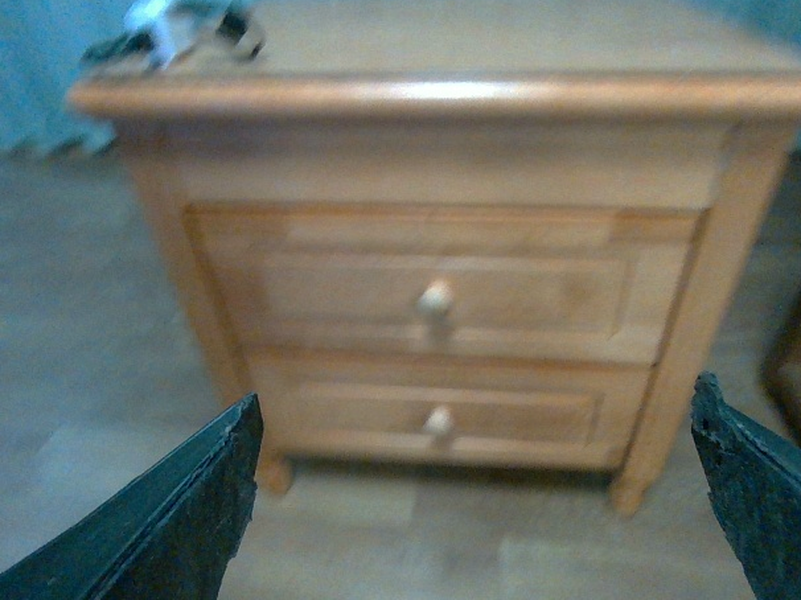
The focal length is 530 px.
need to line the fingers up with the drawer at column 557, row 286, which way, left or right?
Should be right.
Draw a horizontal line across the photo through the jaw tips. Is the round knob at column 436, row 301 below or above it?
The round knob at column 436, row 301 appears above the jaw tips in the photo.
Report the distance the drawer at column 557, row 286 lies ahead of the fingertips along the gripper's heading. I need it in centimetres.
27.4 cm.
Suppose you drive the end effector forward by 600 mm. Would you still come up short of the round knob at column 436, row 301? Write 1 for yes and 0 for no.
0
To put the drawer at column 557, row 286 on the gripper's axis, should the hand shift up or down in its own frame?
The gripper should go down.
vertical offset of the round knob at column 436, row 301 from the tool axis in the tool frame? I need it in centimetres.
Shift 14.4 cm down.
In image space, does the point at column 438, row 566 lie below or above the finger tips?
In the image, the point at column 438, row 566 is below the finger tips.
